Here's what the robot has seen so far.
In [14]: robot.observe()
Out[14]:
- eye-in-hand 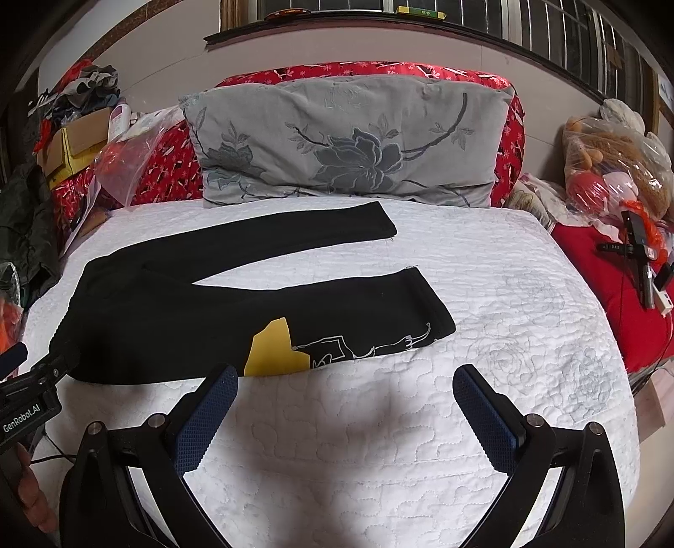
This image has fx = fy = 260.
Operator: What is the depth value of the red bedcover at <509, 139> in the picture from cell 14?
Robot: 42.9 centimeters
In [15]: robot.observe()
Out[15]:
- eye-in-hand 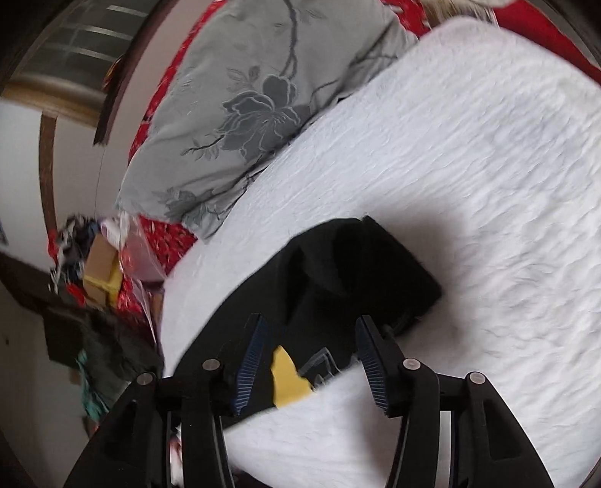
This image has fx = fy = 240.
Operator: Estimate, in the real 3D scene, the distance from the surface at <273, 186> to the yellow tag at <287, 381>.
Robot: 27.8 centimeters
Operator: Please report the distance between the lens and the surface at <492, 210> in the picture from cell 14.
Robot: 45.9 centimeters
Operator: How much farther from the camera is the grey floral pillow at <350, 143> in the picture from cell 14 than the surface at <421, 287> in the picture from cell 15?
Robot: 25.5 centimeters
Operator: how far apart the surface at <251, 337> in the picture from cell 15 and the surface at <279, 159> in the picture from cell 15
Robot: 35.2 centimeters
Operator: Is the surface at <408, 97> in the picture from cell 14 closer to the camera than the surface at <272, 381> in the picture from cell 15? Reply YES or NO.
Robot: NO
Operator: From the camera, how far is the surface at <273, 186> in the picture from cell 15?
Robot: 36.2 centimeters
